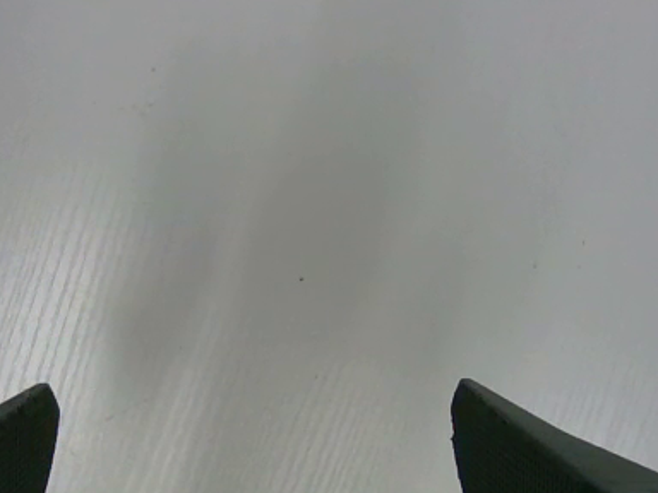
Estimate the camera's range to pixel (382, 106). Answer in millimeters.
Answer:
301
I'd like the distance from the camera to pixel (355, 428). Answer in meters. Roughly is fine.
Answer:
0.29
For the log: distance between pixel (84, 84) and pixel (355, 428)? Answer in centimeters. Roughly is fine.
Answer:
19
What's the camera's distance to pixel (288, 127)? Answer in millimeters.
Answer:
291
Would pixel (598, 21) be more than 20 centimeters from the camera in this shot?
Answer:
yes
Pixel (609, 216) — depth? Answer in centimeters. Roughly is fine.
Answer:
33
